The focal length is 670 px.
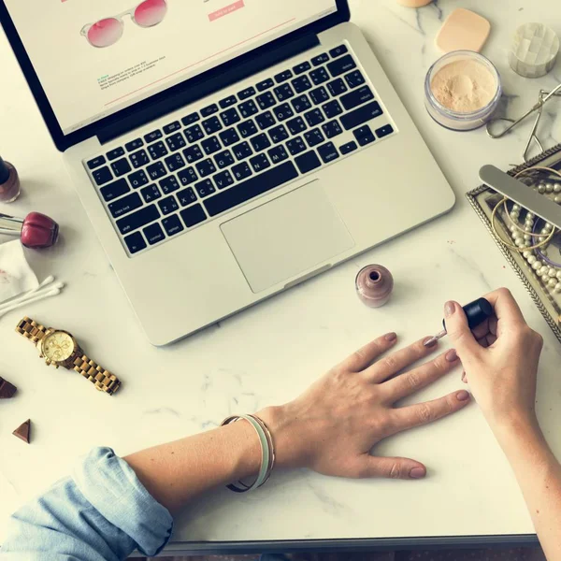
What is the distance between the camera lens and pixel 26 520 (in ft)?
2.44

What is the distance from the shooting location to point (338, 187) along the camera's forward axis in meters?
0.84

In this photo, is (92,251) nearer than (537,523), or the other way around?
(537,523)

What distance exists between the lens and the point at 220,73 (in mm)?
853

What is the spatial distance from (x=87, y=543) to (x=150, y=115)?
519 millimetres

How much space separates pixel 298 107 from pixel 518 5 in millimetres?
341

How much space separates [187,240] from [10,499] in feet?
1.25

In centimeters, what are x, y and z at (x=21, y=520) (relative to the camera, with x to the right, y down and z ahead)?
(-29, 27, 74)

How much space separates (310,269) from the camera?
0.82 meters

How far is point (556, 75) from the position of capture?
0.88 metres

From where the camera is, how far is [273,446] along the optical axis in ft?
2.54

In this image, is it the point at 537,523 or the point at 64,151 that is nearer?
the point at 537,523

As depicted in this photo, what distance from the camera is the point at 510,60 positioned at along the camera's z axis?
883mm

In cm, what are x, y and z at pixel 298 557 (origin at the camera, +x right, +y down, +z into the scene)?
(3, 44, 107)

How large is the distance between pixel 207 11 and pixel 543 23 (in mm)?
451

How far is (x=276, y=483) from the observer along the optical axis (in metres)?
0.78

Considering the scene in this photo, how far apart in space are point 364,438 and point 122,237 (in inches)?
15.1

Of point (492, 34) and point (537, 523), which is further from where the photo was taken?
point (492, 34)

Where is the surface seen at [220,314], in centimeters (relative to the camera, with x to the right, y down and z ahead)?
(-7, 4, 82)

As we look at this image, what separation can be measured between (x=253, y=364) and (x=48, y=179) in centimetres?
38

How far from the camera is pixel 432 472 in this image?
762 mm
